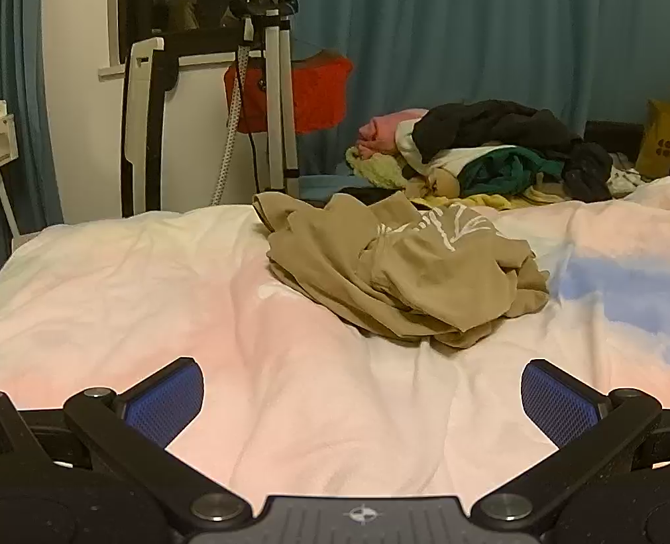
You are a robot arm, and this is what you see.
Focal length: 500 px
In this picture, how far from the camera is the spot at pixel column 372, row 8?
1.5 meters

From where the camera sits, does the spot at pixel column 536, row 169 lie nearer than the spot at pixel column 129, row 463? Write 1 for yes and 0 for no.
0

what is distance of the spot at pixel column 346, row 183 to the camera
1.4 meters

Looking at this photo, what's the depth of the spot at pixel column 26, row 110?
1.5 meters

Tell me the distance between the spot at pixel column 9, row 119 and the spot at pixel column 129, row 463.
1.8 meters

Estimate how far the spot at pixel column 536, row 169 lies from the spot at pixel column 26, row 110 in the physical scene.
1.7 meters

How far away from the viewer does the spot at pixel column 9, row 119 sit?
1.4 meters

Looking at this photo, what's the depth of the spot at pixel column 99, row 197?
1.7 meters

